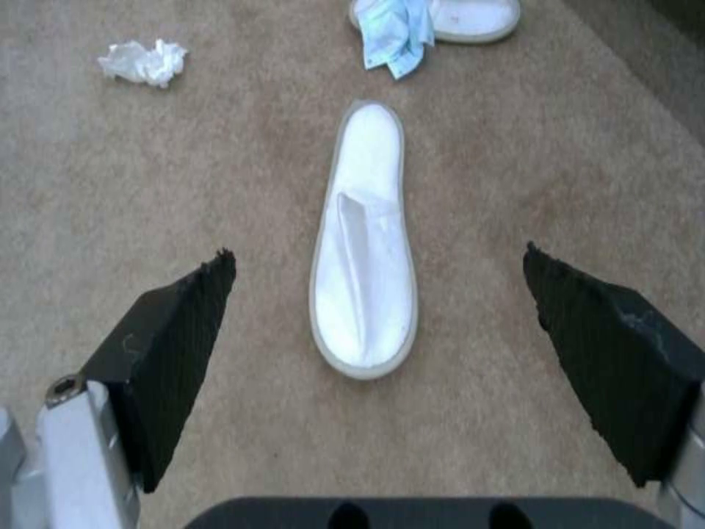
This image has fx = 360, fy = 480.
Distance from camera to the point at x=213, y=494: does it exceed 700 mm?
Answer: No.
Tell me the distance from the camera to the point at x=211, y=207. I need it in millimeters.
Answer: 436
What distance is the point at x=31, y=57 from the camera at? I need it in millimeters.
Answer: 545
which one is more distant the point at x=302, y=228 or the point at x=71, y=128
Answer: point at x=71, y=128
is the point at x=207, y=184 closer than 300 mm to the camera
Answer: No.
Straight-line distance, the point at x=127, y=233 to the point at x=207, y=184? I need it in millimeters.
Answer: 101
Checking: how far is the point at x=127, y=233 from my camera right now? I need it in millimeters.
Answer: 421
